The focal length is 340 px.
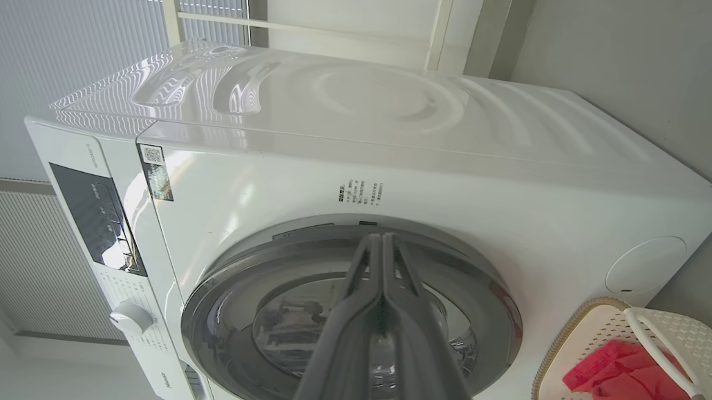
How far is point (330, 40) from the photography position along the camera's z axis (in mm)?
1217

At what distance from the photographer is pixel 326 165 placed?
37.5 centimetres

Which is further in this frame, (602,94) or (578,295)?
(602,94)

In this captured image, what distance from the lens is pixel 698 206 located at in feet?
1.219

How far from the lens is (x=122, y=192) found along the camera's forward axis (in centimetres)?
40.7

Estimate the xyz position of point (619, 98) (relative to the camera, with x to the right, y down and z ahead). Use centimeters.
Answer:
(53.3, -20.7, 66.2)

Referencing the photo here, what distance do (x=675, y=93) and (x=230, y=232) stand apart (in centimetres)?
72.8

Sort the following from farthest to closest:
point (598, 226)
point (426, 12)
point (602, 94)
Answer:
point (426, 12)
point (602, 94)
point (598, 226)

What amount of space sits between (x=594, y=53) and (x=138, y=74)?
0.912 metres

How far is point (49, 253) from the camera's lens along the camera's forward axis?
62.75 inches

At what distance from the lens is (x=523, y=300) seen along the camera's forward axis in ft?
1.497

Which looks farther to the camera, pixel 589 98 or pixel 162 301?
pixel 589 98

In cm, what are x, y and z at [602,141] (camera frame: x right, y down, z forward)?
(36.9, -8.8, 49.1)

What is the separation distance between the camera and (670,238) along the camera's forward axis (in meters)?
0.395

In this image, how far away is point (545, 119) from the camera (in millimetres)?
555

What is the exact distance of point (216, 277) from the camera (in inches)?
16.03

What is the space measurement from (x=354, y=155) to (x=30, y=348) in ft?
8.335

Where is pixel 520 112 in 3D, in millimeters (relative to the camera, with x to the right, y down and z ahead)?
(280, -149, 572)

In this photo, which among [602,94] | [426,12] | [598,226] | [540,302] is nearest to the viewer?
[598,226]

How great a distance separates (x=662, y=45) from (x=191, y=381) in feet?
3.471

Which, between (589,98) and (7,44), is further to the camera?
(7,44)

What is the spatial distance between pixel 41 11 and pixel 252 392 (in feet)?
4.541

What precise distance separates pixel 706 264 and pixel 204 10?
4.601ft
